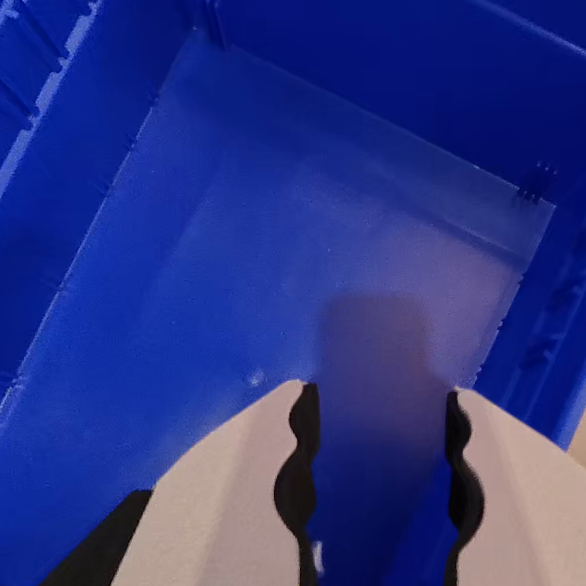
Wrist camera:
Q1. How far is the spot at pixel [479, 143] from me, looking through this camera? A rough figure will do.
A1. About 25 centimeters.

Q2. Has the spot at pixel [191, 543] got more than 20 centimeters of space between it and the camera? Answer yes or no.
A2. No.

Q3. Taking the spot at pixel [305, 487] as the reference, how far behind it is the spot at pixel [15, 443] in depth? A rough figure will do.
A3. My estimate is 15 centimeters.

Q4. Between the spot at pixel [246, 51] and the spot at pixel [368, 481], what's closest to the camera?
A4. The spot at pixel [368, 481] is nearer the lens.

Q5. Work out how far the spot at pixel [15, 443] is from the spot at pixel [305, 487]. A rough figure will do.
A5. They're about 20 centimeters apart.

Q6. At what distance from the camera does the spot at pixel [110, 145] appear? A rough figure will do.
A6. 27 centimeters or so.

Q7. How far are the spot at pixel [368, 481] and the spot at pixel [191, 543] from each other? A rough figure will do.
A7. Around 17 centimeters.

